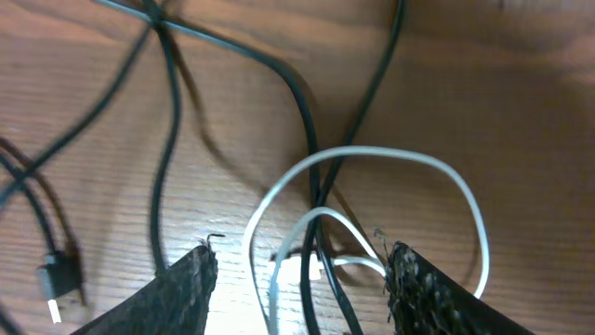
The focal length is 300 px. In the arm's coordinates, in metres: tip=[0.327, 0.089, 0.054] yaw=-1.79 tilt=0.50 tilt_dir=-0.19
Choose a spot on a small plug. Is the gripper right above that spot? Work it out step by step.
Small plug: pixel (60, 273)
Where the gripper would land: (296, 240)
Error right in the picture ≈ -0.126 m
Error up in the picture ≈ -0.019 m
Picture right, in the arm's axes = (cos(yaw), sin(yaw)) = (cos(-1.79), sin(-1.79)) = (-0.217, -0.976)
Picture up, in the arm's axes = (-sin(yaw), cos(yaw)) = (0.976, -0.217)
Move = error right * picture right + error up * picture up = -0.126 * (-0.217, -0.976) + (-0.019) * (0.976, -0.217) = (0.009, 0.127) m
Goal = tip + move = (0.327, 0.089) + (0.009, 0.127) = (0.336, 0.216) m
Length of the move = sqrt(0.009^2 + 0.127^2) = 0.127 m
Lined up (within 0.02 m)? 0.127 >= 0.02, so no
